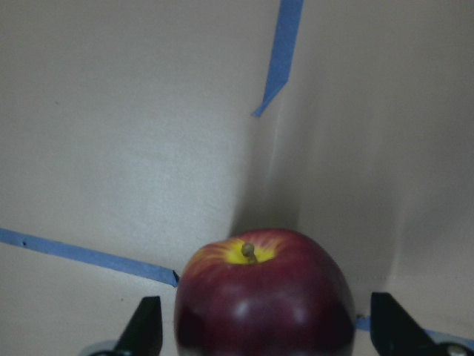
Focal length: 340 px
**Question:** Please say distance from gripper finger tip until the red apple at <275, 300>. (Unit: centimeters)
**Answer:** 3.9 cm.

